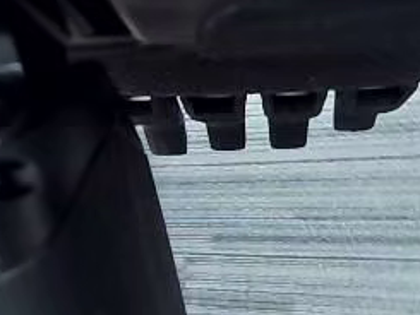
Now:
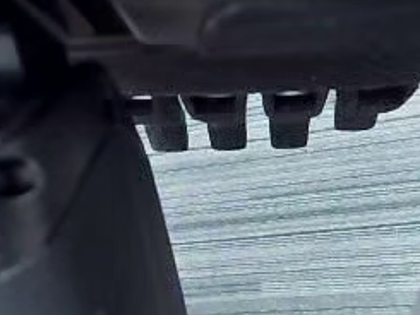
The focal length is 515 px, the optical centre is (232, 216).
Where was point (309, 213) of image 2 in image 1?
[351, 237]
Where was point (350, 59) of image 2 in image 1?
on the gripper
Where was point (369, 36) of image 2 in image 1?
on the gripper
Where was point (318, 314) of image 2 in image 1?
out of view
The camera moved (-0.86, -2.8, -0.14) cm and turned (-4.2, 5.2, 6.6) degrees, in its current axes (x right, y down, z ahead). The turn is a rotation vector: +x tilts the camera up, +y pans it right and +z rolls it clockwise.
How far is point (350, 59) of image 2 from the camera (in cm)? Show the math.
Match in image 1: it moves with the camera, so can't triangulate
Estimated depth ≈ 6.9 cm
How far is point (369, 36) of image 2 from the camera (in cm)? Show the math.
Match in image 1: it moves with the camera, so can't triangulate
Estimated depth ≈ 6.1 cm
